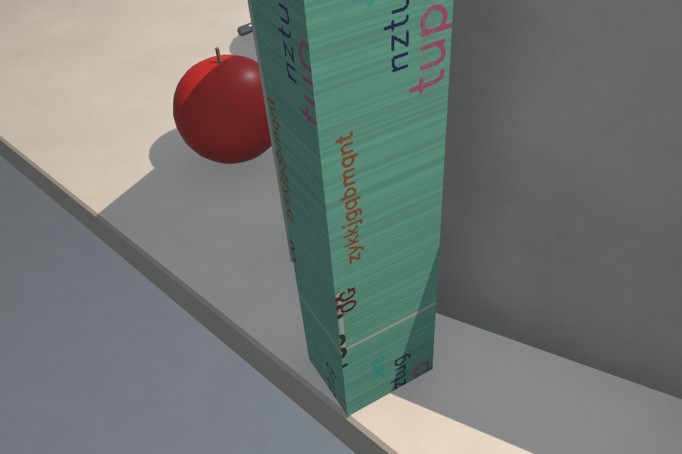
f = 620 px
Using depth, how far is the point at (249, 201) from the point at (66, 253)? Use centimeters. Answer in JSON. -> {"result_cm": 140.6}
Given the point at (664, 452) and the point at (302, 350), return the one closer to the camera. Answer in JSON. -> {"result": "point at (664, 452)"}
Which of the point at (249, 201) or the point at (66, 253) is the shorter distance from the camera? Answer in JSON. -> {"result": "point at (249, 201)"}
How far apart are the point at (664, 452) and the point at (302, 350) in real space, point to point? Use centimeters. Answer in JSON. -> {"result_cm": 16.7}
please estimate depth for the point at (494, 128)
Use centimeters. Answer in JSON. -> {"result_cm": 23.8}
